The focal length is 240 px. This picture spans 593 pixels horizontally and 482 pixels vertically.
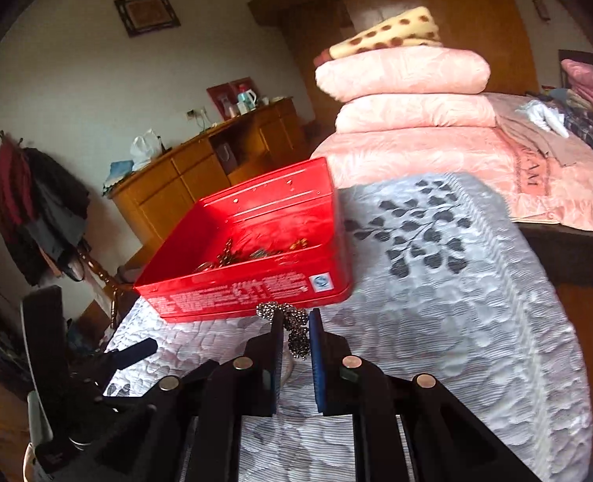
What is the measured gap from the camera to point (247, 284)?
0.210m

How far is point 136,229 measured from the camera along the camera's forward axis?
1582mm

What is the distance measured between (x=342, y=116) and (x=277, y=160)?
1.638 m

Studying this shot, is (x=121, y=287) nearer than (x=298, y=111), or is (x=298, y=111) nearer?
(x=121, y=287)

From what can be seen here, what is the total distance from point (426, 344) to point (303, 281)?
0.113 meters

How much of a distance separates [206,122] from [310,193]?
2324mm

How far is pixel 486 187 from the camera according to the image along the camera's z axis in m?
0.274

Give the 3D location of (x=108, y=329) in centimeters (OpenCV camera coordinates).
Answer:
(-134.0, 60.5, 124.9)

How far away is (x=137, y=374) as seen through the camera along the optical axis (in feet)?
0.699

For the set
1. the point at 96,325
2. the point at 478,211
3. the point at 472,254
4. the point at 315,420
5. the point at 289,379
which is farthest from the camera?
the point at 96,325

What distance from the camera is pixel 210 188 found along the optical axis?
1764 millimetres

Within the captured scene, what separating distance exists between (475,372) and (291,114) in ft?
9.765

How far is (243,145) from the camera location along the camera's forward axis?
7.436 ft

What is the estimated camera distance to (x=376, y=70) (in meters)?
0.647

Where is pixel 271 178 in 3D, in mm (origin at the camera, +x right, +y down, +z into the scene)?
(-41, -103, 387)

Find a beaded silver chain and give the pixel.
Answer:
(291, 328)

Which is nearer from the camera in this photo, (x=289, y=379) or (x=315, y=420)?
(x=315, y=420)

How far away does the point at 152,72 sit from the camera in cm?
158.3
